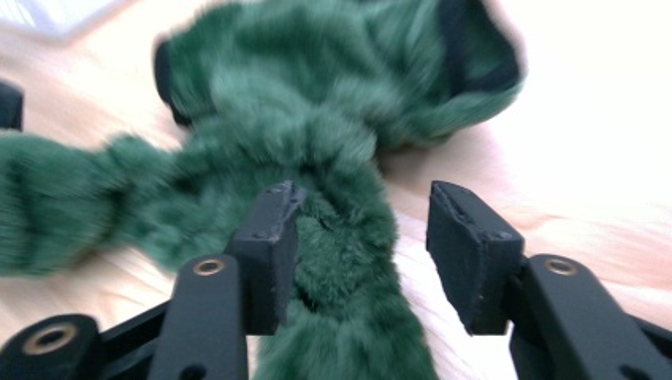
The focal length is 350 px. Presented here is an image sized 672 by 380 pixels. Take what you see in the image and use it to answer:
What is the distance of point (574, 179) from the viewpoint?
161 mm

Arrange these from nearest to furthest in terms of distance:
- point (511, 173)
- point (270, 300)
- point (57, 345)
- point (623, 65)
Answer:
point (57, 345) → point (270, 300) → point (511, 173) → point (623, 65)

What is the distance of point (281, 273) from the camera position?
2.84 inches

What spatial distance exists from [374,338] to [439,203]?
0.04 m

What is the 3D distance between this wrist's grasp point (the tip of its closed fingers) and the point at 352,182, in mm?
15

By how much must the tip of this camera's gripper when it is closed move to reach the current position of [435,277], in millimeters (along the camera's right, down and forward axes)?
(32, 30, 29)

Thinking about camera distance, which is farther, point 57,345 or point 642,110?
point 642,110

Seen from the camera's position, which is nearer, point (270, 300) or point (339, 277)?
point (270, 300)

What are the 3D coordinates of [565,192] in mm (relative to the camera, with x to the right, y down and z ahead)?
(106, 1, 157)

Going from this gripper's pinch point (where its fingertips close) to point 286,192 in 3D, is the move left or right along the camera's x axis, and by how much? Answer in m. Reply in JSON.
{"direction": "left", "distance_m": 0.022}

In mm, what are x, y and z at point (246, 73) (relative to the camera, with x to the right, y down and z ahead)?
(-40, -52, 153)

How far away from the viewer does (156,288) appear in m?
0.15

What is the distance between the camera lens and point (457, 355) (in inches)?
4.90

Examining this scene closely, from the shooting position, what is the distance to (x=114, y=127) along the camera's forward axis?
0.21 meters

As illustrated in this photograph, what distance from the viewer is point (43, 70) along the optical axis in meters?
0.26

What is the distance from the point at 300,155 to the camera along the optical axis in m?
0.13

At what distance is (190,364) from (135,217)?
0.13m

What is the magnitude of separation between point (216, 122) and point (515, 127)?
151 millimetres

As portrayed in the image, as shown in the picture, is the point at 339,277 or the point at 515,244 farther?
the point at 339,277

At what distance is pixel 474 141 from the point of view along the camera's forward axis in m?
0.18

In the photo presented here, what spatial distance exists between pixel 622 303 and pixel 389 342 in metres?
0.10

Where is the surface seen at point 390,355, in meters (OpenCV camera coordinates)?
(0.014, 0.043, 0.089)

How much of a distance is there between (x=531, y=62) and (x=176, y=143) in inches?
8.61

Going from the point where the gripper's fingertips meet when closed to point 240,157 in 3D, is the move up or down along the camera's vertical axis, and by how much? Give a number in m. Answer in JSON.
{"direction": "up", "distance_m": 0.020}

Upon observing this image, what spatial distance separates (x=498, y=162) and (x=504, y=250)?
0.369ft

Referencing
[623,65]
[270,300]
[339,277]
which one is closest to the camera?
[270,300]

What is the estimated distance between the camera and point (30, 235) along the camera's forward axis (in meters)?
0.14
